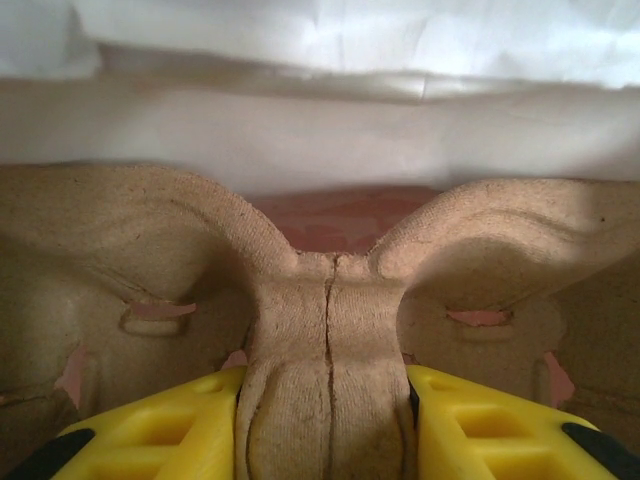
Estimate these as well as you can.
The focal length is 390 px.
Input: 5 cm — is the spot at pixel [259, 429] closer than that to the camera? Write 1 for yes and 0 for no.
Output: 0
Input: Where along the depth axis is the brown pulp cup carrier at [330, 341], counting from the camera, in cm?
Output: 7.5 cm from the camera.
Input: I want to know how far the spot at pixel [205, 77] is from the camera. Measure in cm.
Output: 6.6 cm or so.
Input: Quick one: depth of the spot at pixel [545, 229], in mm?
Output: About 85 mm from the camera.
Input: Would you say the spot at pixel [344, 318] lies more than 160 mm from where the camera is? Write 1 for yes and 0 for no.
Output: 0
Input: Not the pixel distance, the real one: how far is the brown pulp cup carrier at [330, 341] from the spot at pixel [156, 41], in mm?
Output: I'd say 58 mm.
